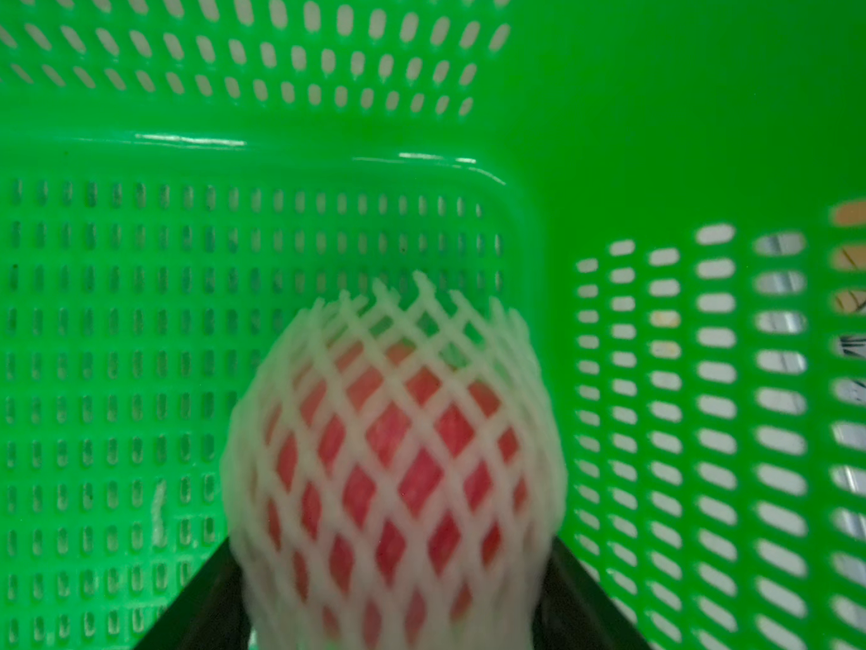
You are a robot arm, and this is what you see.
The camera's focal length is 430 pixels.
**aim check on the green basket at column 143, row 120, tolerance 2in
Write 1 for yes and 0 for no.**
0

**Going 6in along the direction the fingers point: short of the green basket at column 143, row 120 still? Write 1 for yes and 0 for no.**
0

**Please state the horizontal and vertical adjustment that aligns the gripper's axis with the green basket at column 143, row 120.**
2.8in left, 3.0in up

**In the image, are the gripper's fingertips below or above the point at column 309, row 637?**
above

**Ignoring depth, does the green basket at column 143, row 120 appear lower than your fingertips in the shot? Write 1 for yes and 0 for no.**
0

